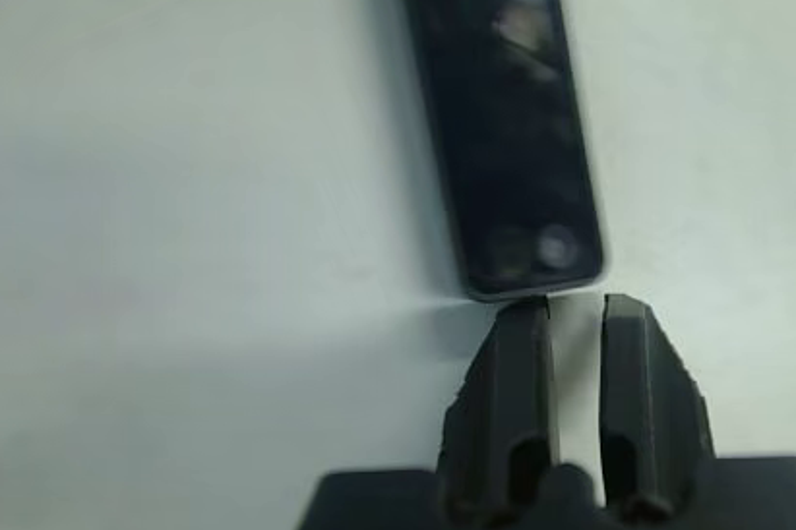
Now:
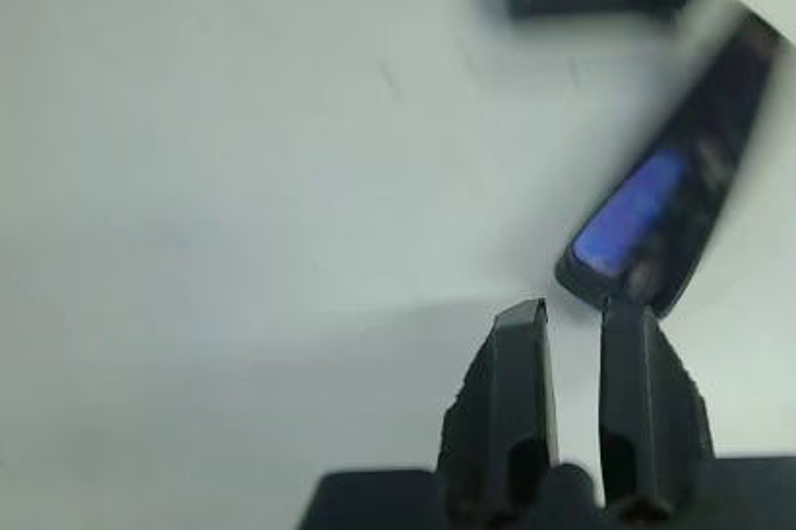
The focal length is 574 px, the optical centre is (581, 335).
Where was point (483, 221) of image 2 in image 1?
[162, 78]
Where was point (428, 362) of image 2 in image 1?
[85, 293]
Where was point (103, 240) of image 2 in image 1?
out of view
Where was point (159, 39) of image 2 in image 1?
out of view
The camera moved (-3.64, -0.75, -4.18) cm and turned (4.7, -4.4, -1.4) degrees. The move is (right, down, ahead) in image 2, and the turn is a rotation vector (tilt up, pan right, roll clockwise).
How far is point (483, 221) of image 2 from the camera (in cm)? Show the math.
Match in image 1: (162, 78)
Lens distortion: small
Corrected for the turn = (162, 78) rotated by (-4.7, 4.4, 1.4) degrees = (243, 135)
Disparity in x = 243 - 483 = -240 px
Pixels from centre = 243 - 581 = -338 px
Depth = (focal length * move right - pixels from centre * move ahead) / disparity = (574 * (-3.64) - (-338) * (-4.18)) / (-240) = (-2089.36 - 1412.84) / (-240) = -3502.2 / (-240) = 14.6 cm
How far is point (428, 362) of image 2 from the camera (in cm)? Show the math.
Match in image 1: (85, 293)
Lens distortion: small
Corrected for the turn = (85, 293) rotated by (-4.7, 4.4, 1.4) degrees = (159, 330)
Disparity in x = 159 - 428 = -269 px
Pixels from centre = 159 - 581 = -422 px
Depth = (focal length * move right - pixels from centre * move ahead) / disparity = (574 * (-3.64) - (-422) * (-4.18)) / (-269) = (-2089.36 - 1763.96) / (-269) = -3853.32 / (-269) = 14.3 cm
